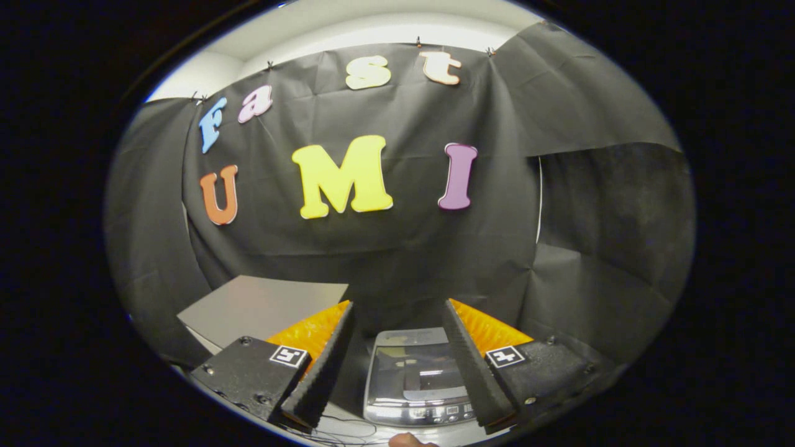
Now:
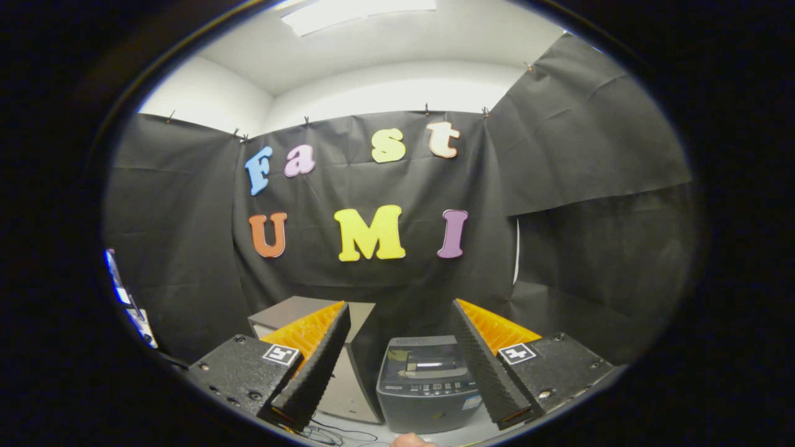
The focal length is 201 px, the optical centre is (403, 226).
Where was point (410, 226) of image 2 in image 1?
[399, 164]
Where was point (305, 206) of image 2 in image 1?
[259, 152]
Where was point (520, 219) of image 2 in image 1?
[543, 163]
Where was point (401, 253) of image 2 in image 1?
[387, 202]
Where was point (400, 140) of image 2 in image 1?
[384, 66]
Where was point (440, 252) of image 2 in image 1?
[441, 201]
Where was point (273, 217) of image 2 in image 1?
[223, 173]
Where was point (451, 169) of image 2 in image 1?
[453, 97]
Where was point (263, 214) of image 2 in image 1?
[213, 172]
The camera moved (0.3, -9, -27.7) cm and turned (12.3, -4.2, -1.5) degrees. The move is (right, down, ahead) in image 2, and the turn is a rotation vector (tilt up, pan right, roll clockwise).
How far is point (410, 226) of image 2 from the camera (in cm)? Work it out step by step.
In image 1: (399, 164)
Lens distortion: too large to triangulate
Depth by eye ≈ 93.3 cm
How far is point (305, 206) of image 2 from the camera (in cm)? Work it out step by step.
In image 1: (259, 152)
Lens distortion: too large to triangulate
Depth by eye ≈ 93.3 cm
